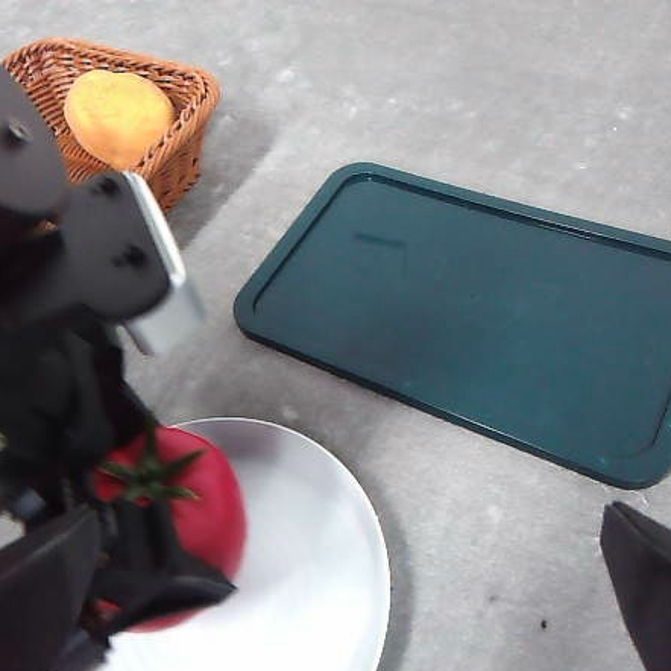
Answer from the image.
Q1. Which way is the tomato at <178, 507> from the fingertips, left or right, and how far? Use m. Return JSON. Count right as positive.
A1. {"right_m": -0.07}

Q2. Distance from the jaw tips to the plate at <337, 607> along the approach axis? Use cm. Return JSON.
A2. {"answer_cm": 15}

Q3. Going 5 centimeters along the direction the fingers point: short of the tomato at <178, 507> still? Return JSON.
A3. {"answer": true}

